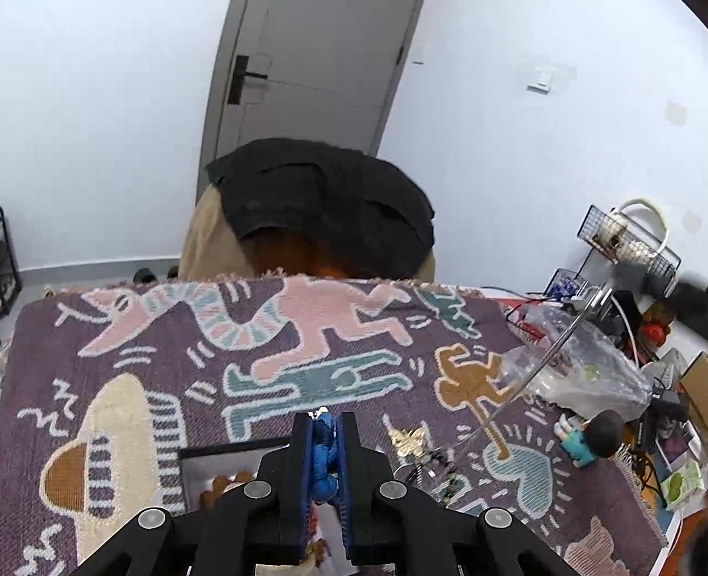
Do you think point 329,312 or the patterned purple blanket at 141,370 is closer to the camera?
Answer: Pretty sure it's the patterned purple blanket at 141,370.
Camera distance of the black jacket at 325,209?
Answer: That's 656 mm.
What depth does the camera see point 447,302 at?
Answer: The camera is 574 mm from point 447,302.
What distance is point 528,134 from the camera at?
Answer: Point 528,134 sits about 964 mm away.
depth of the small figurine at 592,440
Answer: 333 mm.
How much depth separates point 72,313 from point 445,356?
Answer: Around 159 mm deeper.
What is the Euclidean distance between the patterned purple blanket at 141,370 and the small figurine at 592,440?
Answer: About 546 mm, straight-line.
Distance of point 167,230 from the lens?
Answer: I'd say 1500 mm.
